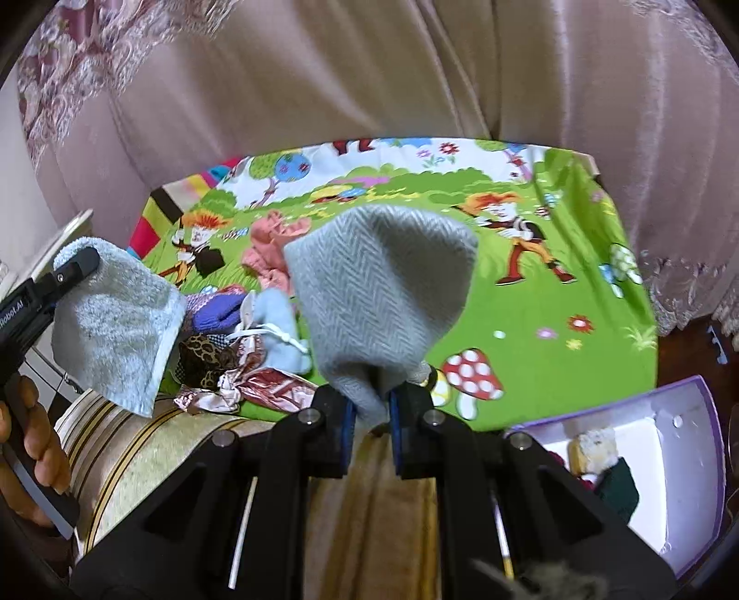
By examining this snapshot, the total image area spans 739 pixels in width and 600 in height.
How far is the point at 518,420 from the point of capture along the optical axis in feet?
0.673

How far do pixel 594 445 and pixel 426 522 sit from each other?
189mm

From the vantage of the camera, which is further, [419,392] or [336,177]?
[336,177]

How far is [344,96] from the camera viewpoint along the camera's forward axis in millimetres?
532

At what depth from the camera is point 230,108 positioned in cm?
53.9

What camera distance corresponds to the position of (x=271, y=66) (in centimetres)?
45.2

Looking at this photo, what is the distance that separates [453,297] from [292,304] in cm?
27.3

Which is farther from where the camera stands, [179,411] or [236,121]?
[236,121]

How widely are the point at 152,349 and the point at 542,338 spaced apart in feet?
1.217

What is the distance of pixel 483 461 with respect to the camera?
2.43 inches

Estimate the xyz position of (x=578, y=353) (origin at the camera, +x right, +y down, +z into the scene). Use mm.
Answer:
(214, 69, 236)

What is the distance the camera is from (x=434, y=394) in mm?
238

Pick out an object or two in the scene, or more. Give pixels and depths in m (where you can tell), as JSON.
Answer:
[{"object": "towel", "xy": [111, 333]}, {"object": "purple box", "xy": [693, 393]}, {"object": "colourful cartoon mat", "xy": [554, 323], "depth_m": 0.269}, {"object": "grey herringbone cloth", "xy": [379, 286], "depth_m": 0.068}]

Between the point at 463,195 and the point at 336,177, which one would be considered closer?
the point at 463,195

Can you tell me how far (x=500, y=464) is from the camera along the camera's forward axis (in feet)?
0.199

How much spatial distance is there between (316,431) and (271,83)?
685 millimetres

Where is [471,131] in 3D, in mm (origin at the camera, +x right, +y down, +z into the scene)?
(238, -375, 584)

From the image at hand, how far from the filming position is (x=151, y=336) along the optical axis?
0.184m
